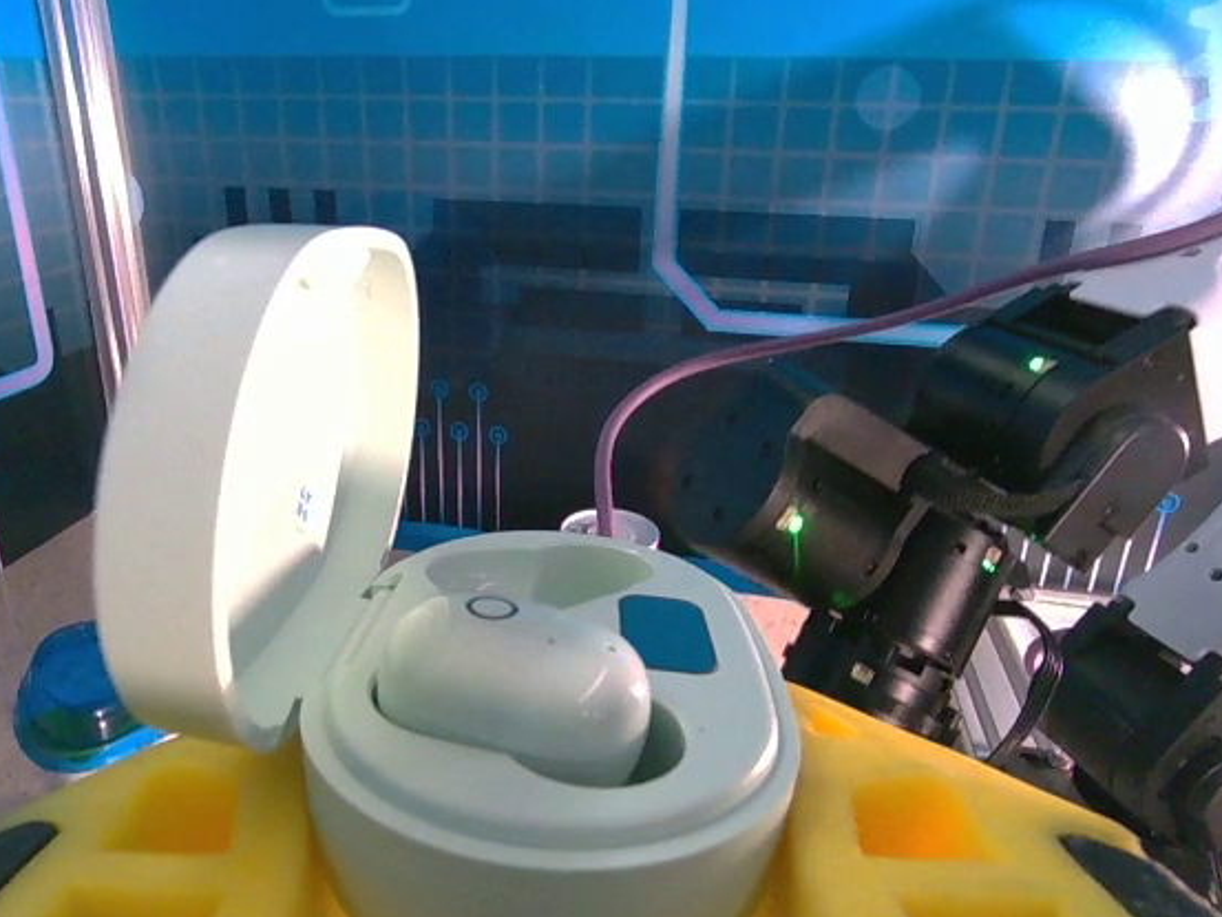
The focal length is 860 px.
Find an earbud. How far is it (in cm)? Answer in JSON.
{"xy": [531, 683], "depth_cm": 6.3}
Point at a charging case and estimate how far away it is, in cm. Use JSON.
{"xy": [233, 352], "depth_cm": 5.2}
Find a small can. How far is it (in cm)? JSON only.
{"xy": [635, 524], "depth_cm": 67.0}
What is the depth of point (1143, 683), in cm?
36.7
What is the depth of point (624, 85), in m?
0.645
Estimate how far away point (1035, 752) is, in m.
0.510
